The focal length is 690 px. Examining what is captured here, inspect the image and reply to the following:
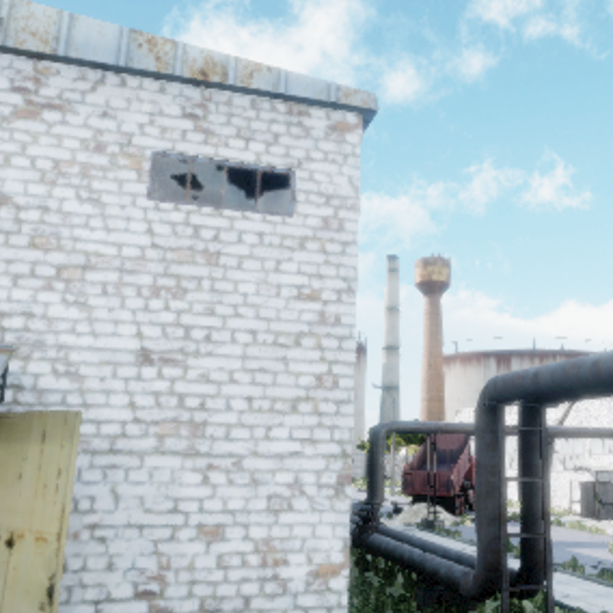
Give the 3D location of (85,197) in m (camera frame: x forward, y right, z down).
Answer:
(13.56, -4.11, -2.11)

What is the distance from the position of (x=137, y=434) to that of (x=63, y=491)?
92.0 inches

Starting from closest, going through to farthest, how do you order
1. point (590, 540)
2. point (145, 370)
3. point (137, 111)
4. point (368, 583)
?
1. point (145, 370)
2. point (137, 111)
3. point (368, 583)
4. point (590, 540)

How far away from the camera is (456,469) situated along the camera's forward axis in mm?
41401

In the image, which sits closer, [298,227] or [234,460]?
[234,460]

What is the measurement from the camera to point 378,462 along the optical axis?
112ft

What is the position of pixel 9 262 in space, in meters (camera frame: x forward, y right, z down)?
(13.08, -5.25, -0.84)

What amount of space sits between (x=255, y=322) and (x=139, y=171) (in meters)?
3.73

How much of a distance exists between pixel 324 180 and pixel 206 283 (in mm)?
3351

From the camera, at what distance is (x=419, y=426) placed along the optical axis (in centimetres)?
3488

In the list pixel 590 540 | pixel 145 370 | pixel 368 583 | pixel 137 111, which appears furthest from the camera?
pixel 590 540

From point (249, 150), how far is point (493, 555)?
9.70 metres

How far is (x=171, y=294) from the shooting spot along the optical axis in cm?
1353

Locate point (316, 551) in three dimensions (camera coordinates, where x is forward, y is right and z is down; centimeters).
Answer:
(1315, 25, 453)

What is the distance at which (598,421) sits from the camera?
141ft

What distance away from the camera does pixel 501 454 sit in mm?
14030

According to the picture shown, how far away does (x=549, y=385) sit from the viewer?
11936mm

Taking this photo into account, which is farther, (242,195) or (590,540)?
(590,540)

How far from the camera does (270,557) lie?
12975mm

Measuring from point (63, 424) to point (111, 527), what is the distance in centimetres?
258

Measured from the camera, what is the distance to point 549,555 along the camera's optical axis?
1382cm

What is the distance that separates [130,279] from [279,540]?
559 centimetres
